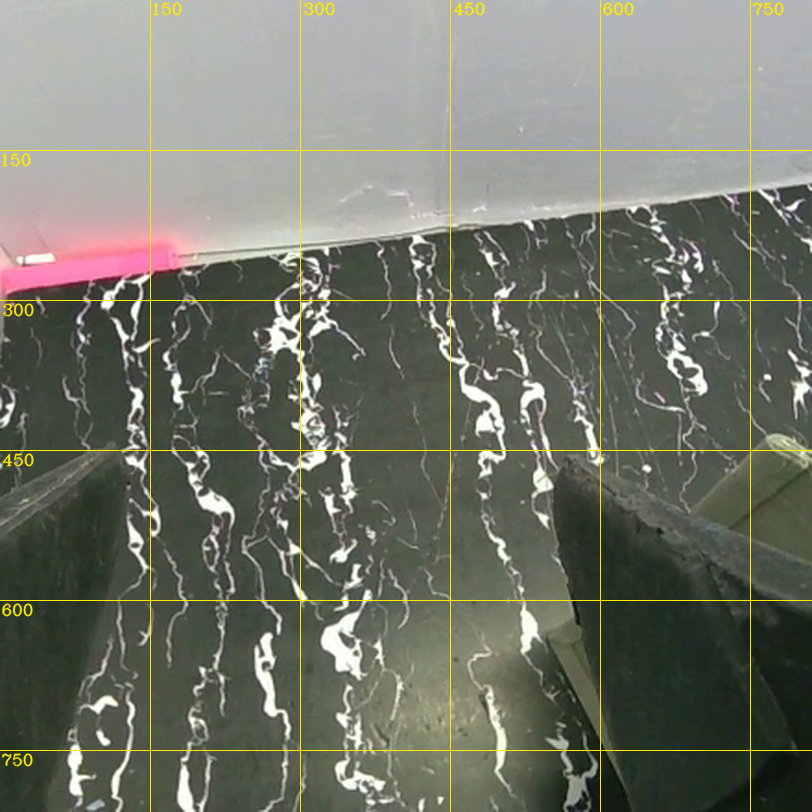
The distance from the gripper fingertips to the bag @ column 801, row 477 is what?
roughly 160 millimetres

